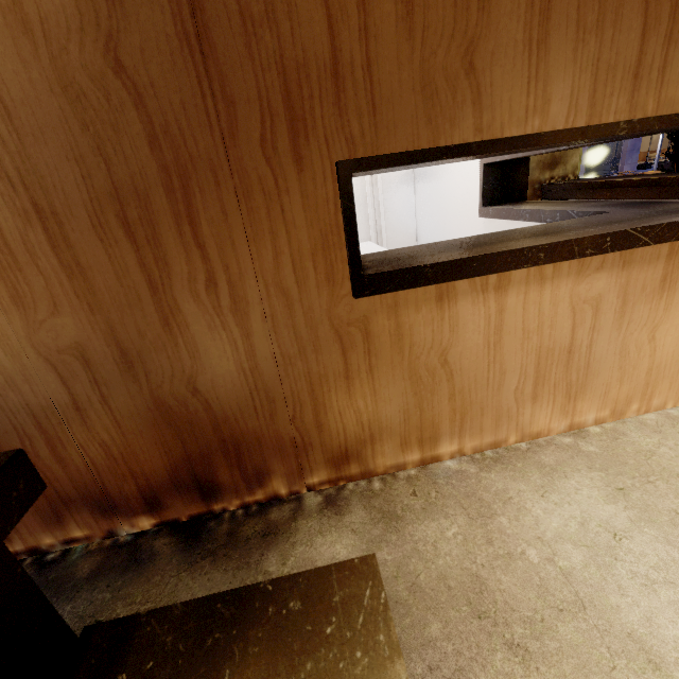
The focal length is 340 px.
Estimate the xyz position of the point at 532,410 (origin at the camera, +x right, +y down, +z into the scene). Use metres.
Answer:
(1.13, 0.41, 1.99)

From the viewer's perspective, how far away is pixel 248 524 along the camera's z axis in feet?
5.93

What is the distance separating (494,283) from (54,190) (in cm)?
185

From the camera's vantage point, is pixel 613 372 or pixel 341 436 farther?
pixel 613 372

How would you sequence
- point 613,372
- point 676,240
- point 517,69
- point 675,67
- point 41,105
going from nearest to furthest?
point 41,105 → point 517,69 → point 675,67 → point 676,240 → point 613,372

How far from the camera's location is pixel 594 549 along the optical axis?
4.79 feet

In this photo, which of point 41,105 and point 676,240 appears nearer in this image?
point 41,105

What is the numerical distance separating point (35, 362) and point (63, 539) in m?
1.05

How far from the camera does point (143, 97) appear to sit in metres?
1.17

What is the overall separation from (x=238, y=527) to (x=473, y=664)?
119 centimetres

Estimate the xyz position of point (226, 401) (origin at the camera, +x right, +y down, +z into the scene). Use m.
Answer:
(-0.55, 0.30, 1.65)

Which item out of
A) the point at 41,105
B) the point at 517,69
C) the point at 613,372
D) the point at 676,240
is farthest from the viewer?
the point at 613,372

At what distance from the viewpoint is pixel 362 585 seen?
2.30 ft

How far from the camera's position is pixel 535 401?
197 cm

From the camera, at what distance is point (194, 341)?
151cm

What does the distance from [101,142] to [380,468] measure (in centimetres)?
196

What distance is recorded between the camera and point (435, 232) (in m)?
4.76

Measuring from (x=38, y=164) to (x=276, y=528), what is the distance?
184cm

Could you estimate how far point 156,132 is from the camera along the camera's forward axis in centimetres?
121

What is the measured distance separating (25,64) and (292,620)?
68.8 inches

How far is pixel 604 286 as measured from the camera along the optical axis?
68.9 inches

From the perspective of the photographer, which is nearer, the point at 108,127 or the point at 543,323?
the point at 108,127

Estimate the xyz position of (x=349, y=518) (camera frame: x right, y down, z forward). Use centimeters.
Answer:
(5, 93, 176)
